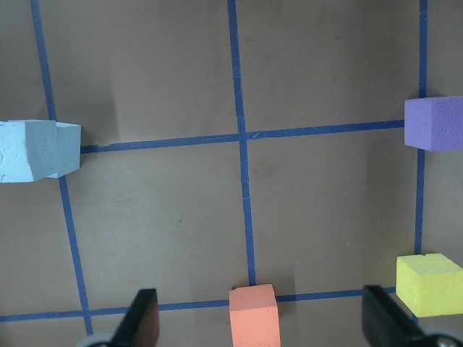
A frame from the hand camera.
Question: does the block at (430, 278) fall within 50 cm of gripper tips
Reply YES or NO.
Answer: YES.

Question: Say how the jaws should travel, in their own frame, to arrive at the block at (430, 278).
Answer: 23.3 cm to the right, then 10.2 cm down, then 24.9 cm forward.

